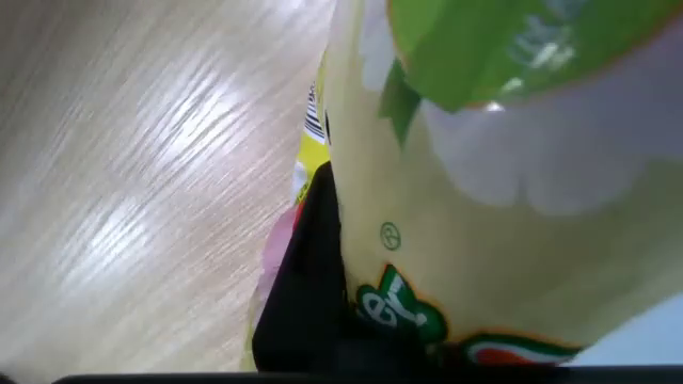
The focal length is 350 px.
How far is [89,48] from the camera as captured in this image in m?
0.172

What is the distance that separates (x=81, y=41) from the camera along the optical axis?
6.73 inches

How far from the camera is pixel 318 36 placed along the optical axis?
0.503 ft

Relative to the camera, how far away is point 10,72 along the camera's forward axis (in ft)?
0.597

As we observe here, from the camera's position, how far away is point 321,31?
0.152 m

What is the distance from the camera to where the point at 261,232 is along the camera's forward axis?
0.634 feet

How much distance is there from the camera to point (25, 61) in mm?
179

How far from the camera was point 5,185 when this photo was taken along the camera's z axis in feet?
0.682
